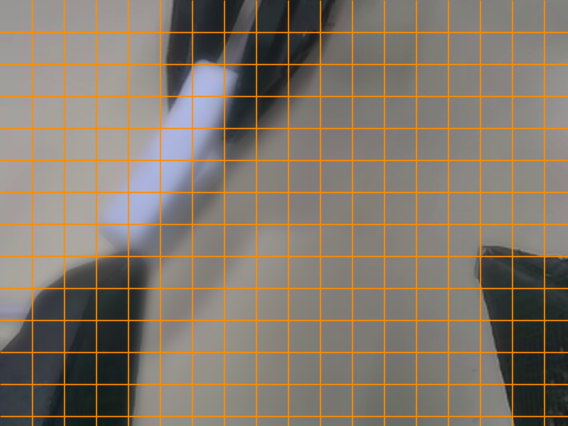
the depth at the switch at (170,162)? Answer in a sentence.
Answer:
The distance between the lens and the switch at (170,162) is 17.5 centimetres.
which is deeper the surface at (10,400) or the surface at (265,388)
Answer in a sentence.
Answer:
Between the surface at (10,400) and the surface at (265,388), the one lying at greater depth is the surface at (265,388).
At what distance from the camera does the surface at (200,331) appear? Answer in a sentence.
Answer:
Relative to the camera, the surface at (200,331) sits at a depth of 17.8 centimetres.
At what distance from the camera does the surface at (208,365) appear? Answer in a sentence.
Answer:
The depth of the surface at (208,365) is 17.2 centimetres.
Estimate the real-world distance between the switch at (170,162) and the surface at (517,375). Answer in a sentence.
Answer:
The distance separating the switch at (170,162) and the surface at (517,375) is roughly 11.1 centimetres.
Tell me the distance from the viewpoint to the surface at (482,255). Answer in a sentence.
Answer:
The camera is separated from the surface at (482,255) by 10.6 centimetres.
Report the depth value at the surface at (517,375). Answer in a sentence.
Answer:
The surface at (517,375) has a depth from the camera of 9.1 centimetres.
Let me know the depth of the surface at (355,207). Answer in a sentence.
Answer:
Looking through the camera, the surface at (355,207) is about 19.2 centimetres away.
